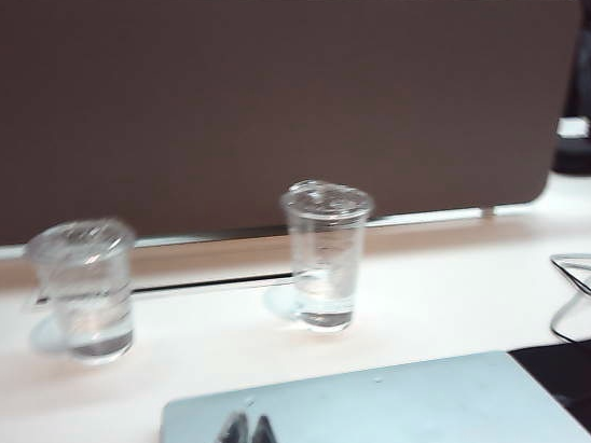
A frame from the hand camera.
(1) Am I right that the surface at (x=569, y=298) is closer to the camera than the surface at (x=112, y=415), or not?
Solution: no
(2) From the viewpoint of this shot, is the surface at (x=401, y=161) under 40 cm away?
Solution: no
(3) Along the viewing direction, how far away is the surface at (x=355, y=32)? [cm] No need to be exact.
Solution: 66
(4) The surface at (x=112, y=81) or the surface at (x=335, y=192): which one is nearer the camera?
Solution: surface at (x=335, y=192)
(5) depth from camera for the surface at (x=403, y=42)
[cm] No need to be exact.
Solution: 68
